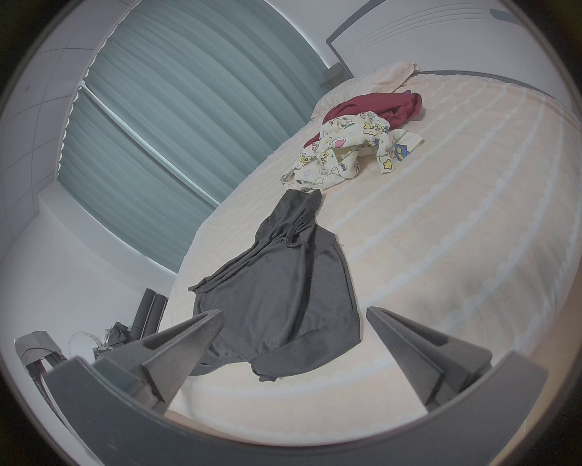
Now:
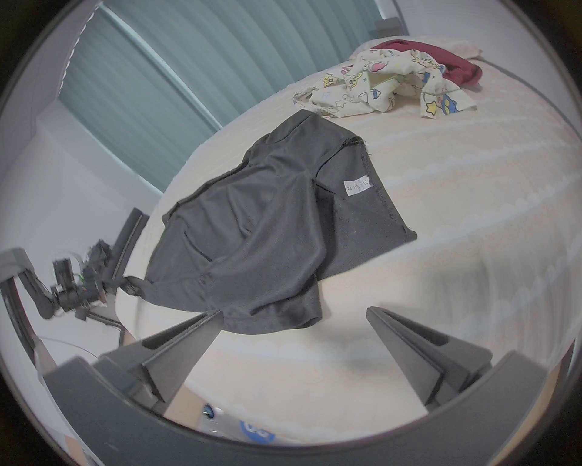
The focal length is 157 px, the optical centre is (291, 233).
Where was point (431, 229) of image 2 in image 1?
[406, 268]
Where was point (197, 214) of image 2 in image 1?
[225, 293]
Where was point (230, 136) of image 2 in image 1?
[231, 214]
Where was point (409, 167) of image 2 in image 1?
[381, 225]
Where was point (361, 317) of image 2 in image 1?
[375, 340]
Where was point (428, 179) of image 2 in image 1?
[396, 230]
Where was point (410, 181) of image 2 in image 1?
[384, 236]
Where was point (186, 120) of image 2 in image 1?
[185, 201]
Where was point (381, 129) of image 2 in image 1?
[355, 195]
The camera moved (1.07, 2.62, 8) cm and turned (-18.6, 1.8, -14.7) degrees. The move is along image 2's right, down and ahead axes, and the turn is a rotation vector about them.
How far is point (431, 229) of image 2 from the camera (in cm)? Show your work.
In image 1: (406, 268)
Lens distortion: too large to triangulate
Depth ≈ 11.0 cm
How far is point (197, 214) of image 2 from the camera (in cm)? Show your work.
In image 1: (225, 293)
Lens distortion: too large to triangulate
Depth ≈ 34.9 cm
